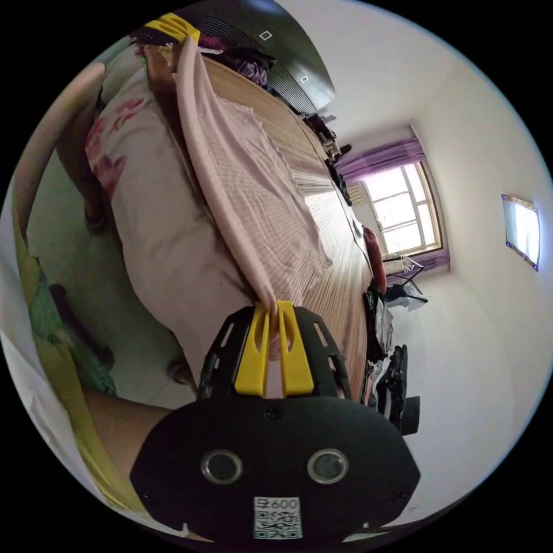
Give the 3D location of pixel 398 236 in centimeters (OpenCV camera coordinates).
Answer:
(390.2, -152.6, 410.4)

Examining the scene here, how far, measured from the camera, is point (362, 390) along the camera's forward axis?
1.344ft

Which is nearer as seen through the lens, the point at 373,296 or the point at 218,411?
the point at 218,411

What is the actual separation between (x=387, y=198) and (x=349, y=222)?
4382 mm

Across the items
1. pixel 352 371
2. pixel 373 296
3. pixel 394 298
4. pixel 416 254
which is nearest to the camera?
pixel 352 371

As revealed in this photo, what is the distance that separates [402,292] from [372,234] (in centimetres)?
209.6

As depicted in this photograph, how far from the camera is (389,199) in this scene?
376.4 cm

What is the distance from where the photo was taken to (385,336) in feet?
2.599

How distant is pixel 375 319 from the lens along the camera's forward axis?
2.383 ft

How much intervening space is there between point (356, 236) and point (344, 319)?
3.116ft

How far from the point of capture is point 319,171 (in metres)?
0.802

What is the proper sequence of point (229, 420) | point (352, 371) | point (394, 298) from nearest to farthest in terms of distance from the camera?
point (229, 420) < point (352, 371) < point (394, 298)

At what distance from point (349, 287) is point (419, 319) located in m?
4.188

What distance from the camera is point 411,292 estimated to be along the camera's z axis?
9.833 ft

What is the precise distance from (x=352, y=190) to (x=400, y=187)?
1.551 m

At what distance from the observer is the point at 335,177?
4.232 ft

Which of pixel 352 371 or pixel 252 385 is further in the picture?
pixel 352 371

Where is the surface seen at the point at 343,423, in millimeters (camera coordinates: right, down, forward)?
(22, 45, 38)

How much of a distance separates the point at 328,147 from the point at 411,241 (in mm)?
4069

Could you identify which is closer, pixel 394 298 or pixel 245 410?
pixel 245 410

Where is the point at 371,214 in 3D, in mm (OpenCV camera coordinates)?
(2914, -2116, 4114)

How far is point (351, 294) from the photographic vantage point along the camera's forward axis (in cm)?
57.4

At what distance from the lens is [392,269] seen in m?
3.372
